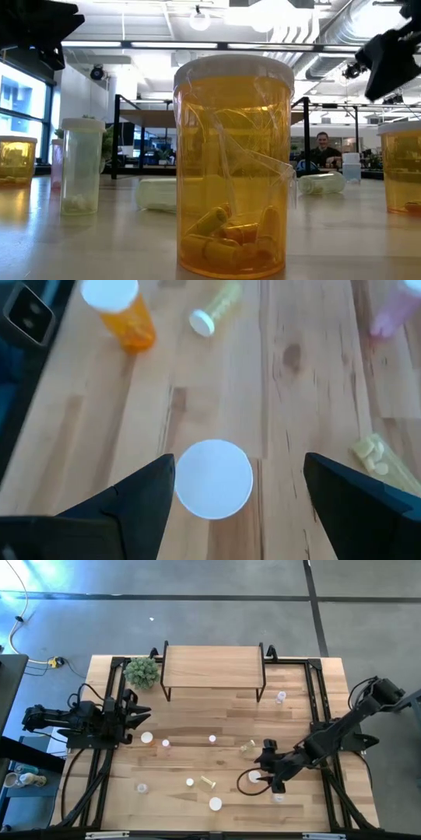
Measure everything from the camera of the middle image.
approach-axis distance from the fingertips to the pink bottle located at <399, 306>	13.1 cm
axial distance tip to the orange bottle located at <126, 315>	12.7 cm
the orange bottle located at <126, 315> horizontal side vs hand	Left
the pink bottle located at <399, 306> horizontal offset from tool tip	Right by 13.7 cm
